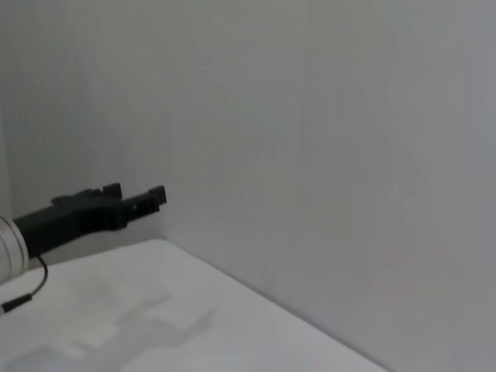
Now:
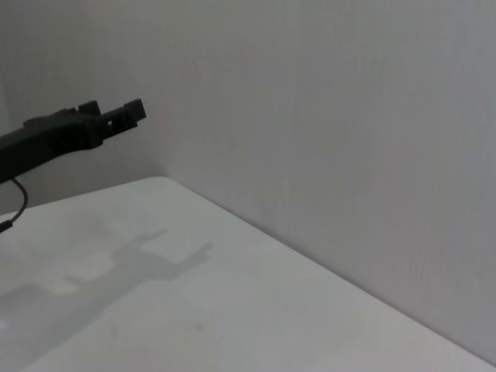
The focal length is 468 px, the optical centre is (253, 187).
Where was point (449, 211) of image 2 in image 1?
[448, 281]
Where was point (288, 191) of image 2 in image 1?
[291, 258]
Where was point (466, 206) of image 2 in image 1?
[463, 276]
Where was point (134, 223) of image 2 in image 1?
[138, 288]
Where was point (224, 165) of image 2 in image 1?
[227, 230]
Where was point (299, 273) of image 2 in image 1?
[302, 341]
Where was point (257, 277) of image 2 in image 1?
[261, 344]
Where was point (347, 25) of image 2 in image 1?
[346, 106]
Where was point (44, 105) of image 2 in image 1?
[49, 168]
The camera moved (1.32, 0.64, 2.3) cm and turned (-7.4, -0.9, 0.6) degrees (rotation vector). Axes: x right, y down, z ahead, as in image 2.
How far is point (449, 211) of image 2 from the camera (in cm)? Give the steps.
Same point in image 1: (448, 281)
Lens distortion: small
Without the rotation = (448, 281) rotated by (7.4, 0.9, -0.6) degrees = (454, 218)
Shift in y = 218 − 211 = 7 px, too small to triangulate
Depth by eye ≈ 39.9 cm
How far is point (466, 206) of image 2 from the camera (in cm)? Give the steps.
Same point in image 1: (463, 276)
Lens distortion: small
Without the rotation = (463, 276) rotated by (7.4, 0.9, -0.6) degrees = (469, 213)
Shift in y = 213 − 206 = 7 px, too small to triangulate
Depth by eye ≈ 38.6 cm
